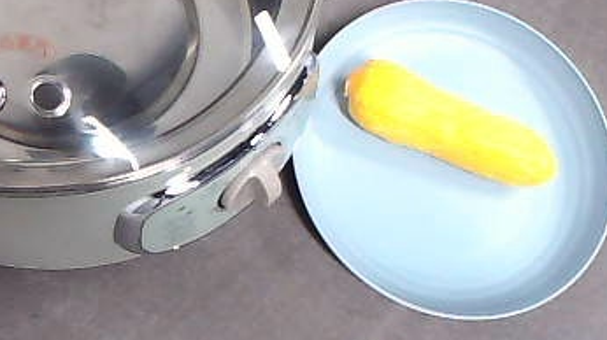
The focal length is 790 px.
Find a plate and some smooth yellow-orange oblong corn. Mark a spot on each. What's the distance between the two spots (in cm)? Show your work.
Plate: at (458, 244), depth: about 47.6 cm
Smooth yellow-orange oblong corn: at (395, 104), depth: about 46.3 cm
Offset across the image: about 9.1 cm
Depth offset = 47.6 - 46.3 = 1.3 cm
Straight-line distance = sqrt(offset across the image^2 + depth offset^2) = sqrt(9.1^2 + 1.3^2) = 9.2 cm
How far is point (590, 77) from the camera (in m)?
0.53
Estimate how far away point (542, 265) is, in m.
0.48
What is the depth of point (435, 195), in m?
0.48
